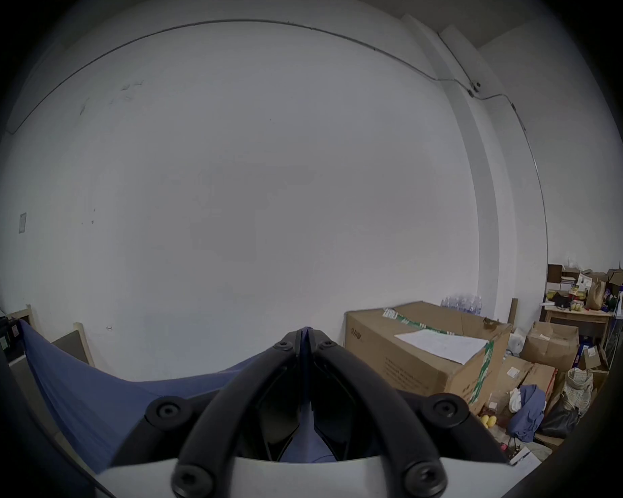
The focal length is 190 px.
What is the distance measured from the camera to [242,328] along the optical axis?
2.507ft

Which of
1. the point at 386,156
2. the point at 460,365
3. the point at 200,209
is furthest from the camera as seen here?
the point at 386,156

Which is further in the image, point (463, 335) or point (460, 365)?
point (463, 335)

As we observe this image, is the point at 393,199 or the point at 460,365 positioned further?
the point at 393,199

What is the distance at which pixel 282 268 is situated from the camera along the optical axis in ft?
2.702

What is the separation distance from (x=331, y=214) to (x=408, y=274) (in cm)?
58.9

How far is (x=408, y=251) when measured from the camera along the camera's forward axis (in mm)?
1032

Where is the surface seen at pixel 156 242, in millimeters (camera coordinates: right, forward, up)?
(-655, 642, 28)

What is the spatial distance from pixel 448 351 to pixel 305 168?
90.9cm

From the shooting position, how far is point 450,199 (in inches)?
45.47

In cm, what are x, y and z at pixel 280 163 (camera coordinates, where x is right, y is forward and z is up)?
(-14.0, 81.1, 39.2)

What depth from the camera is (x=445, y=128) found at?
1141mm

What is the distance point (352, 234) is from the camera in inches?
36.33

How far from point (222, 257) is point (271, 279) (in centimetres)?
23.1

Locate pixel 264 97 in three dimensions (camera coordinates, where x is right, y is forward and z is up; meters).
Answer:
(-0.240, 0.771, 0.783)

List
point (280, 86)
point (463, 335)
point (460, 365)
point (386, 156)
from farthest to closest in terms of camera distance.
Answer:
point (386, 156) > point (280, 86) > point (463, 335) > point (460, 365)

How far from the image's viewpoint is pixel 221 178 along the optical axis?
28.77 inches

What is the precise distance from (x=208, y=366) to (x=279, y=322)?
41.9 cm

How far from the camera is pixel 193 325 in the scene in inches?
27.23

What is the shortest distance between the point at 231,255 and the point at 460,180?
1.722m

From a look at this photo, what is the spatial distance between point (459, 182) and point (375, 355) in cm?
146.8

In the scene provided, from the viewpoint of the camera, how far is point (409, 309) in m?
0.847

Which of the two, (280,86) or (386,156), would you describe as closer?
(280,86)
